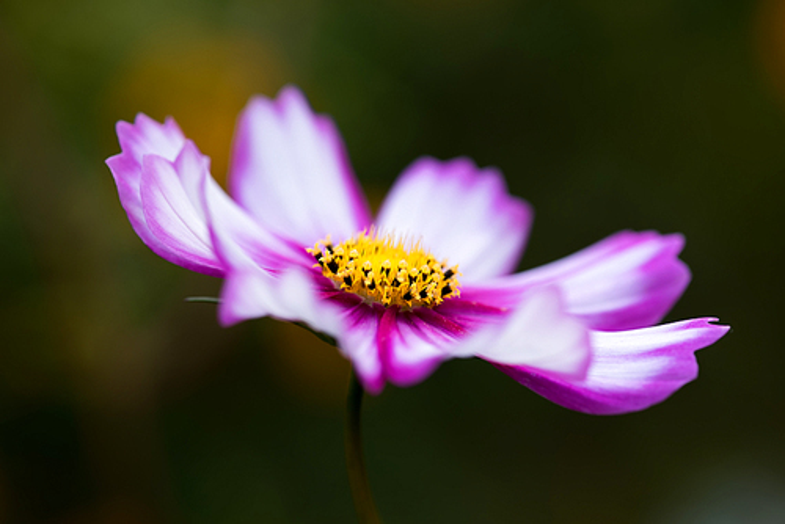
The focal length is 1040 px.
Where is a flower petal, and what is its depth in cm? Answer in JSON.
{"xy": [628, 367], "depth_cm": 10.3}
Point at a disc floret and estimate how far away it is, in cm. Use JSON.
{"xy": [387, 270], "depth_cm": 12.2}
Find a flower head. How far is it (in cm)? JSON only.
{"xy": [408, 262], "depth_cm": 12.5}
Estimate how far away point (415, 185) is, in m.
0.154
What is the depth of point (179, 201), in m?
0.106
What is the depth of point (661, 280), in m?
0.126
